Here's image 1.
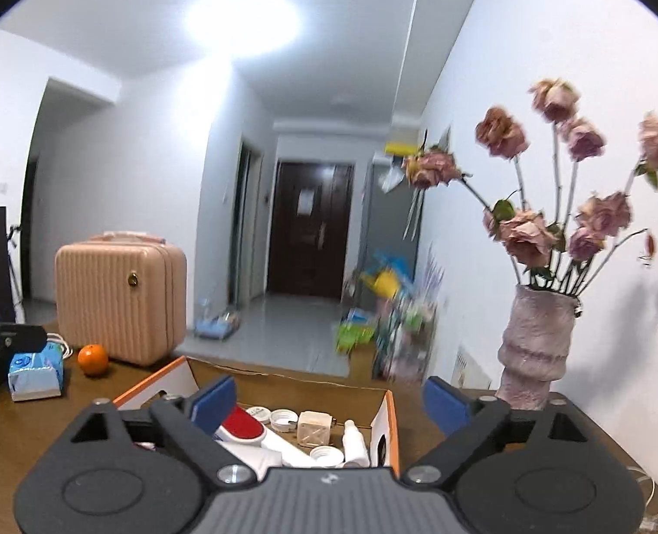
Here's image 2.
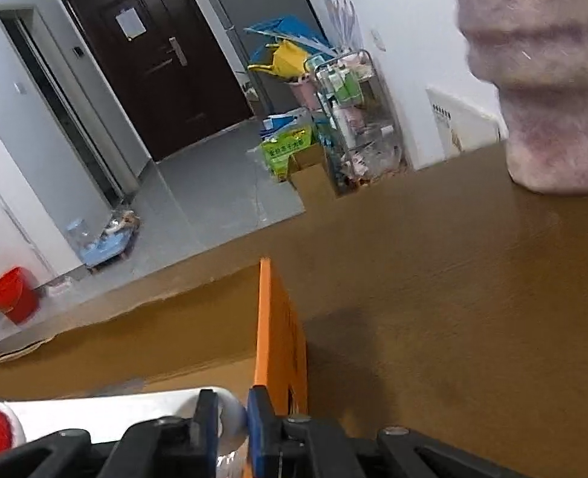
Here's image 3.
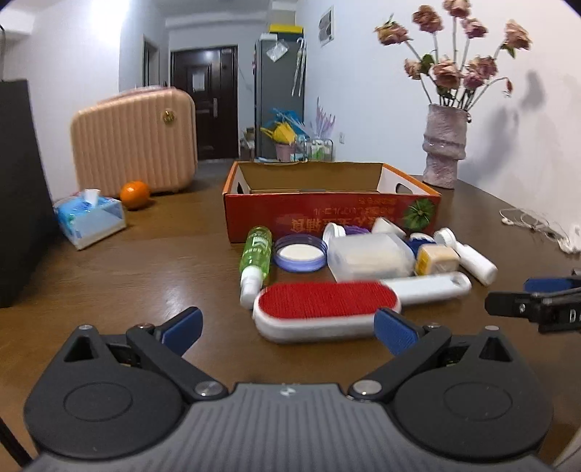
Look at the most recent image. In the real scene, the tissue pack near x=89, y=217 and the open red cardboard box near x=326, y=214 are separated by 37 cm, point to point.
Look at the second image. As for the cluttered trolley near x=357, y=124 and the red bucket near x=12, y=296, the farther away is the red bucket.
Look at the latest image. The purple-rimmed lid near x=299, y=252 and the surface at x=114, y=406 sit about 30 cm from each other.
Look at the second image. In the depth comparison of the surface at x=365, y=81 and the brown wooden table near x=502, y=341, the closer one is the brown wooden table near x=502, y=341.
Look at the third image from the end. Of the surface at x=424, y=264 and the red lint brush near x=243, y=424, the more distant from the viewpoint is the surface at x=424, y=264.
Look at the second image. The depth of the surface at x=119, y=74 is 410 cm.
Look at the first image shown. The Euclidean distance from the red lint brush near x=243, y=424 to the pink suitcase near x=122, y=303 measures 34 cm.
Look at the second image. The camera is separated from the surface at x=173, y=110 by 435 cm.
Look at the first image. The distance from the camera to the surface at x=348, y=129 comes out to 437 cm.
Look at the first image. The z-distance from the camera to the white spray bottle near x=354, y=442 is 36 cm.
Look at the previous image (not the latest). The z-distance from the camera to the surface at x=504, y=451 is 18 cm.
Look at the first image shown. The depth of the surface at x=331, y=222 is 474 cm.
